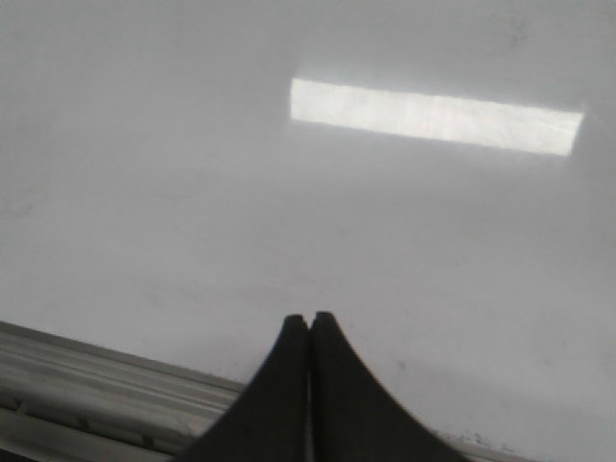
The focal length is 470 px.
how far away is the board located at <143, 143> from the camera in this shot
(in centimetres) 19.4cm.
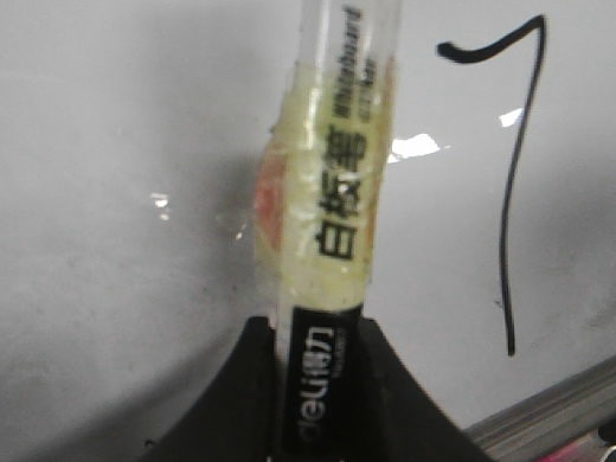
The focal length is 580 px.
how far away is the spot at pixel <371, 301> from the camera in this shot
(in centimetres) 16.0cm.
